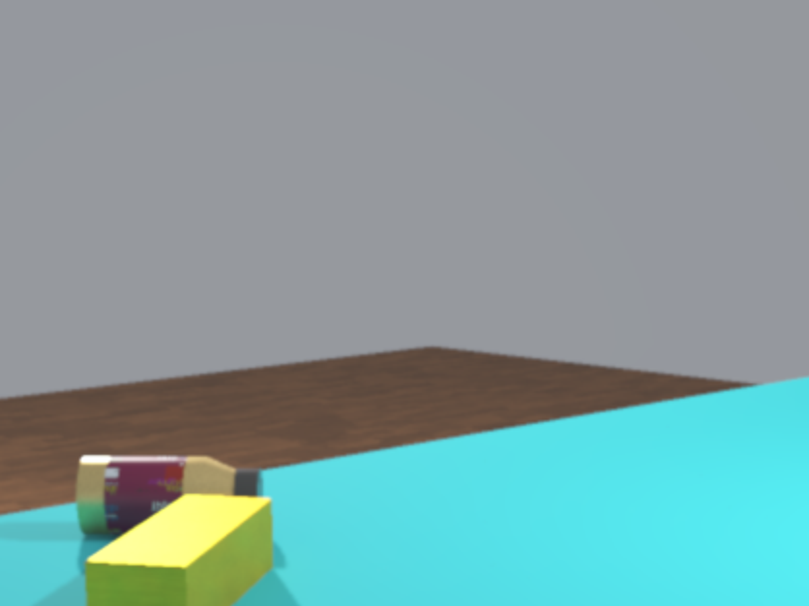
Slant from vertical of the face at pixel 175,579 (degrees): 0
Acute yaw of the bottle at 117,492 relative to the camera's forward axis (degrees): 89
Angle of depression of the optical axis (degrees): 5
